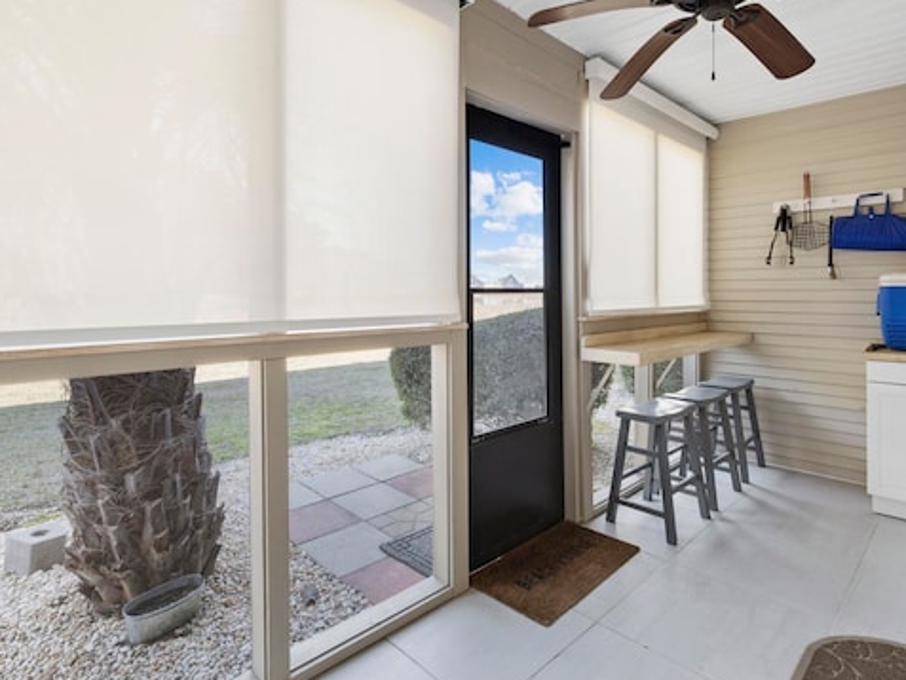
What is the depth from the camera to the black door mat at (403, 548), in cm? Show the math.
Opposite edges: (379, 547), (433, 547)
Real size across the line of sight ≈ 27.1 cm
Apparent size = 433 − 379 = 54 px
Focal length ≈ 520 px
Distance = focal length × real size ÷ apparent size = 520 × 27.1 ÷ 54 = 261.0 cm
